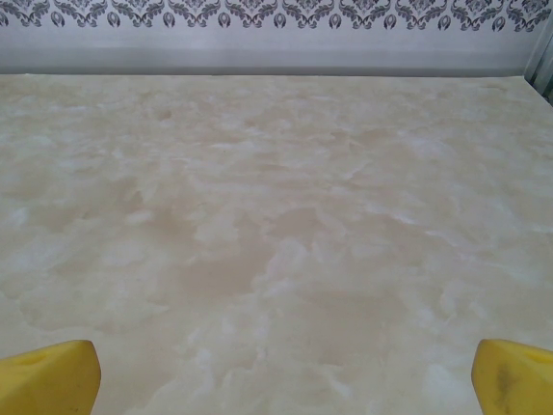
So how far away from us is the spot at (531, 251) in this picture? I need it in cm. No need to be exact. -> 23
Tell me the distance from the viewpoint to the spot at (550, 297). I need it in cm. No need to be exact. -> 21
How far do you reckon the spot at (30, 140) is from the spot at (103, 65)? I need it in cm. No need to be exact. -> 16
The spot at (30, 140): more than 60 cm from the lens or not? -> nope
